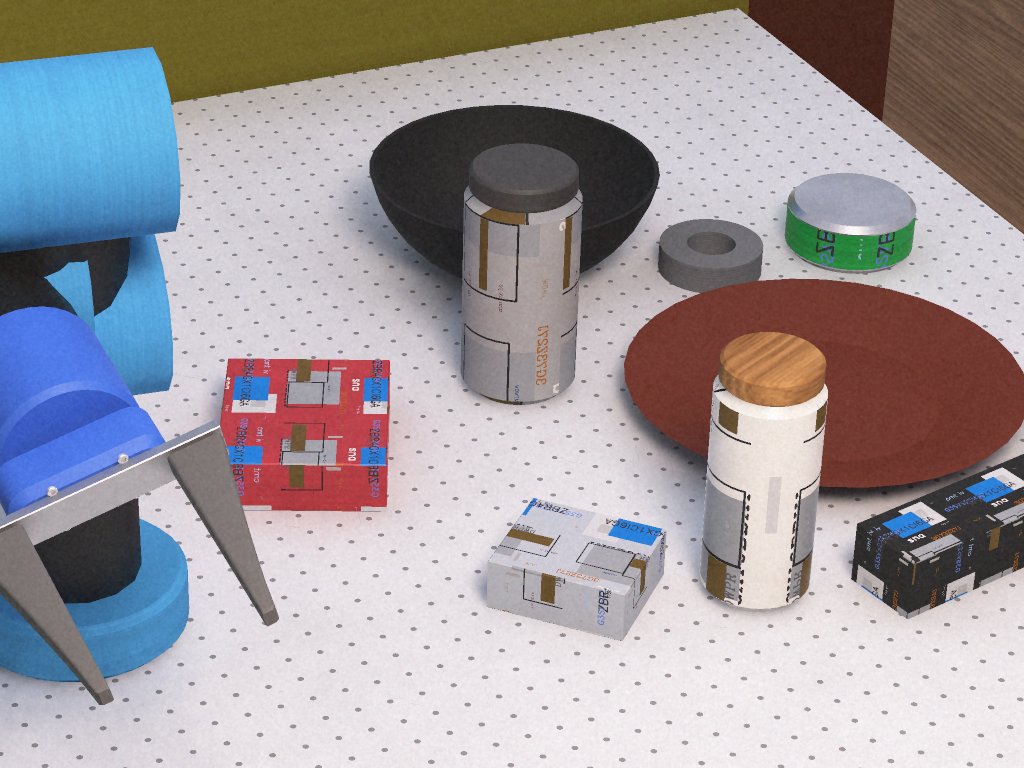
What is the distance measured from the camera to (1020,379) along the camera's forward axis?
1.725 m

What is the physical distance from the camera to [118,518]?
4.805 ft

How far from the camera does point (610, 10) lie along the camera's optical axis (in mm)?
2194

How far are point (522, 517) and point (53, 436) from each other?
36.1cm

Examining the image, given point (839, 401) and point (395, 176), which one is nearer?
point (839, 401)

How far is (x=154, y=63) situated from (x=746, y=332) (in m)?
0.571

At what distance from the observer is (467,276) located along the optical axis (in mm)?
1692

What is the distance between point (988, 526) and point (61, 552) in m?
0.499

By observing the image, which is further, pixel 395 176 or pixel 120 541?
pixel 395 176

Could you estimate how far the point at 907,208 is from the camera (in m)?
1.879

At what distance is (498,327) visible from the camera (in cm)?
169.0

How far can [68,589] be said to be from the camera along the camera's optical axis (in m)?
1.471

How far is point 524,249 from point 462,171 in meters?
0.273

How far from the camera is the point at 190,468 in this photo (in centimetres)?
125.1

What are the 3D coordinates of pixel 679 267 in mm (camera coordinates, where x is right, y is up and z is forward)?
(108, 75, 1844)

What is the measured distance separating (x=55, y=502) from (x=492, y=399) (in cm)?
51.2

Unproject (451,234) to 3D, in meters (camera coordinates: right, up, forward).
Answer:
(-0.038, 0.093, 1.777)

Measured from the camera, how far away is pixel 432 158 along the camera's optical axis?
6.270 feet

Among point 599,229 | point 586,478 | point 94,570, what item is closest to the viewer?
point 94,570

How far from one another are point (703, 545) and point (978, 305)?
381 millimetres

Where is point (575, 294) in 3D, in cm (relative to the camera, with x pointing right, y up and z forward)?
(3.8, 5.3, 170.1)

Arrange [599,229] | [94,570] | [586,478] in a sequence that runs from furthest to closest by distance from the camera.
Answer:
1. [599,229]
2. [586,478]
3. [94,570]

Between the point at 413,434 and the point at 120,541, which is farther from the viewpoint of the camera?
the point at 413,434
